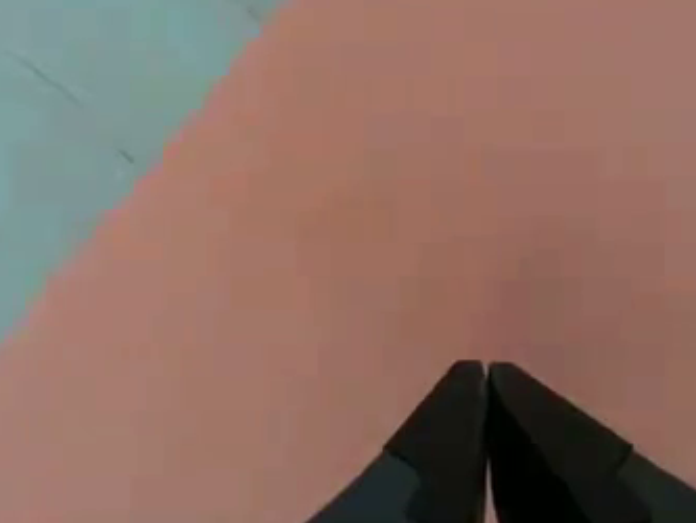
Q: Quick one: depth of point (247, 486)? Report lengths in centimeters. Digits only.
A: 13.0
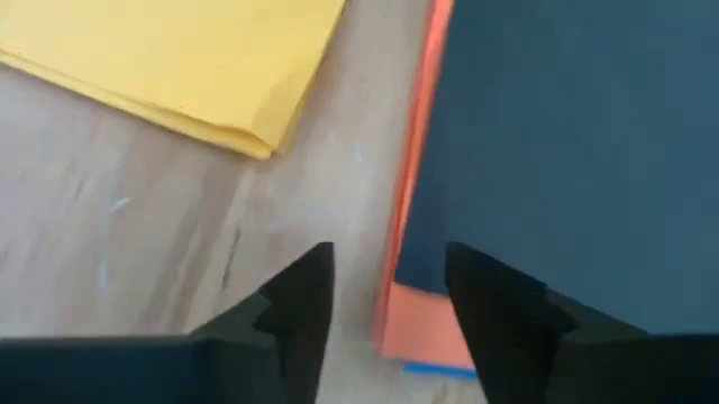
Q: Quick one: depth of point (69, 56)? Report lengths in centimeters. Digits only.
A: 11.5
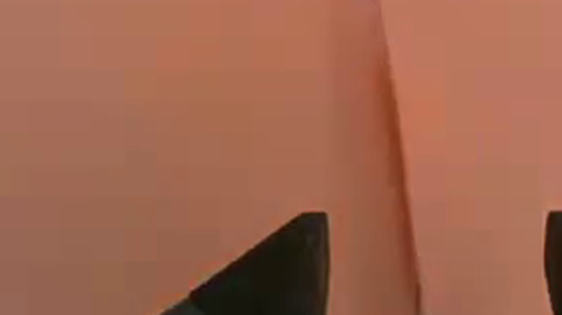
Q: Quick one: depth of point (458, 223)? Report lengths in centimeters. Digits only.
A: 14.1
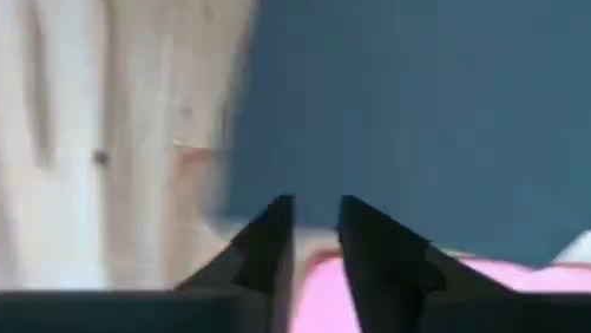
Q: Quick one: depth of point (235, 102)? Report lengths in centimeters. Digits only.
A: 20.8
